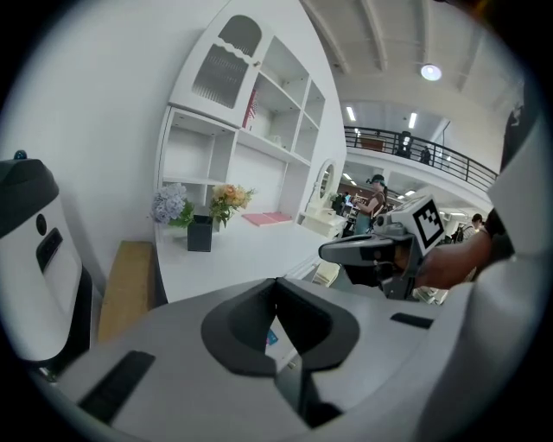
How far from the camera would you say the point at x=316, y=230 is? Roughly 159.7cm
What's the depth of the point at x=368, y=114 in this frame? Roughly 306.7cm
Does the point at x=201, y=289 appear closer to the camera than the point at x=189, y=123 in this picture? Yes
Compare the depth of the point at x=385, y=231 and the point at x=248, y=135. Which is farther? The point at x=248, y=135
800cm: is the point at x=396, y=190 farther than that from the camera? No
